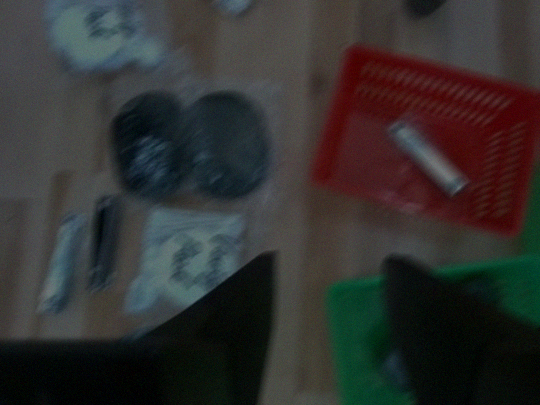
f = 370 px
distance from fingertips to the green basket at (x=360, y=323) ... 20.6 cm
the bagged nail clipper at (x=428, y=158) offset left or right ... 10.0 cm to the right
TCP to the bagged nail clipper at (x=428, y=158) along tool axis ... 20.5 cm
